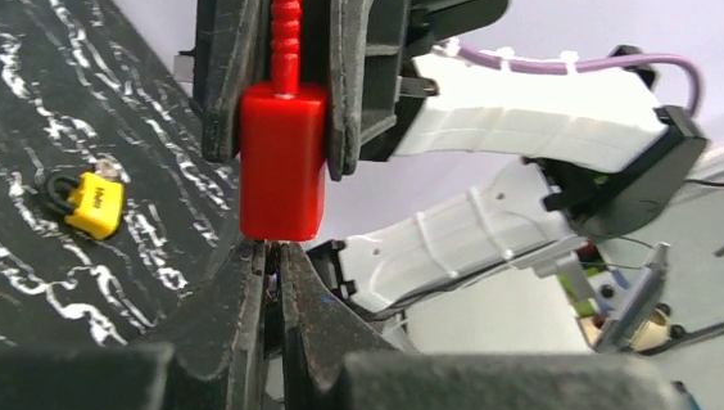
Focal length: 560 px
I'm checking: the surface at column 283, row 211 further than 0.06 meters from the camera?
Yes.
